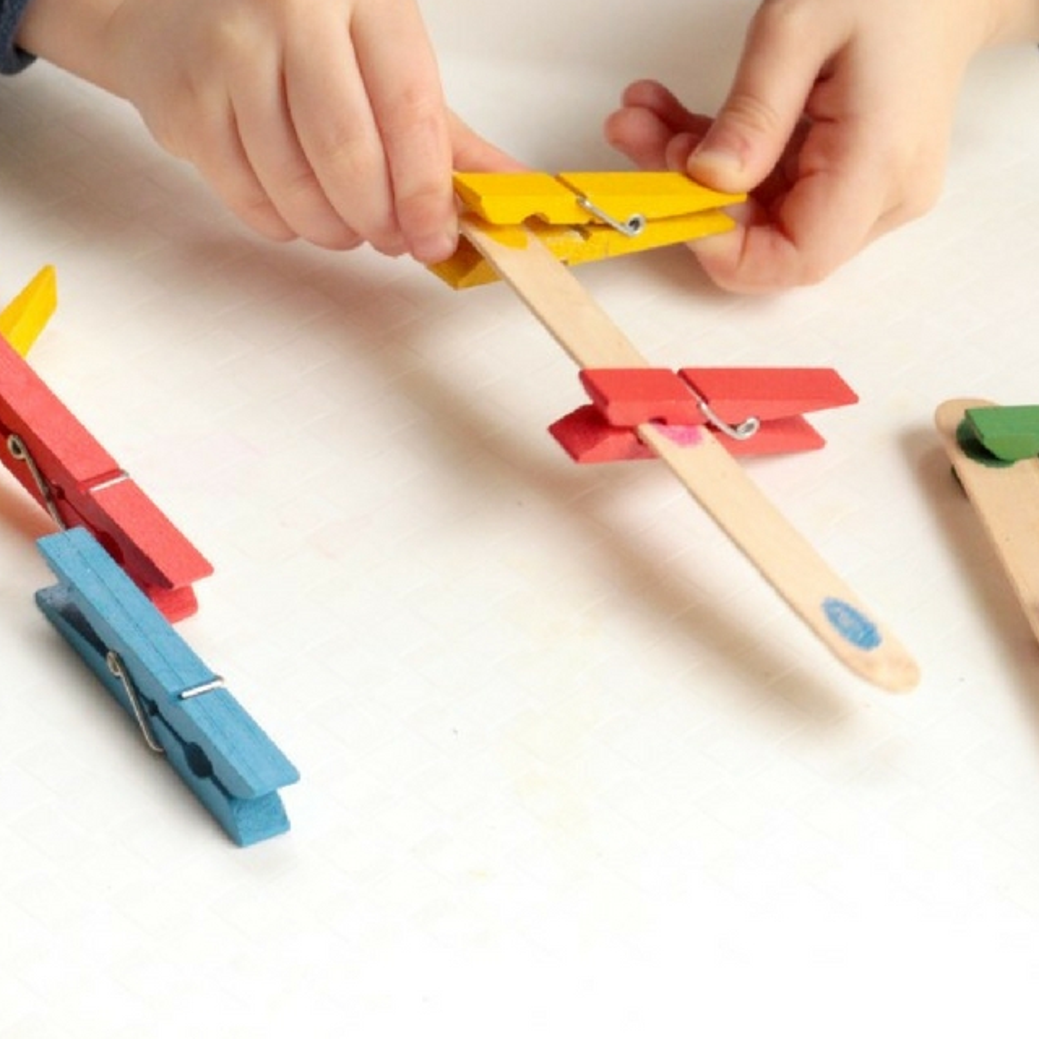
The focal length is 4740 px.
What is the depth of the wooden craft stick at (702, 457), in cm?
91.9
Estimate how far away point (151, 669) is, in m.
0.872
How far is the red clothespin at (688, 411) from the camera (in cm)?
93.6
